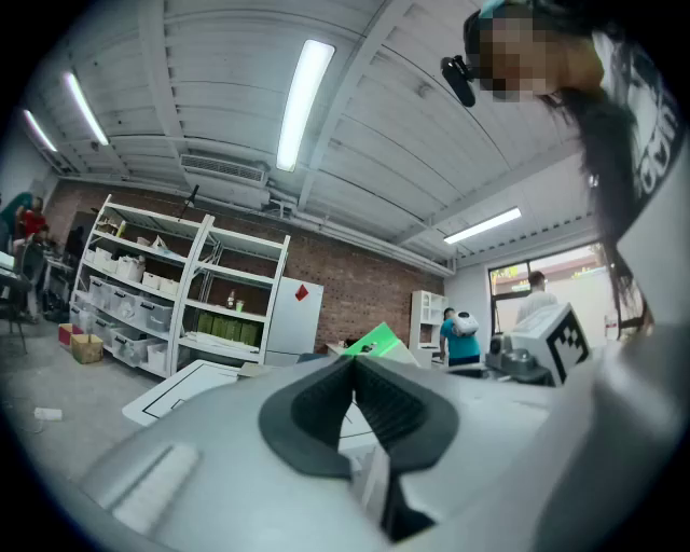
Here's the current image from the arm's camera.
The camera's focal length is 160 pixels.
How far away does pixel <262, 309> sit from the point where this was shot? It's 2.16 m away.
How much distance separates the camera from pixel <426, 264>? 3.32 m from the camera.
What's the depth of pixel <467, 288> in this frame? 3.39 m from the camera.
